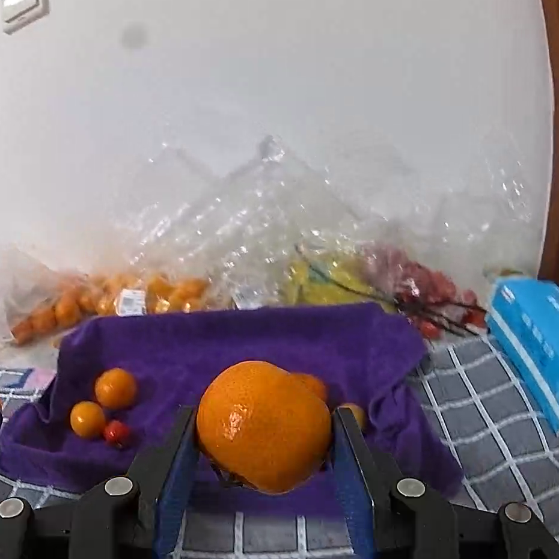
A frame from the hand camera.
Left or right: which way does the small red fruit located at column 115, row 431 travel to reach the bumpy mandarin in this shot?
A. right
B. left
A
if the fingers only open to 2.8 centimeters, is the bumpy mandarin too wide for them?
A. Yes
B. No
A
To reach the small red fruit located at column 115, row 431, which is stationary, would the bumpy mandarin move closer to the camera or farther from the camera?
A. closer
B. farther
B
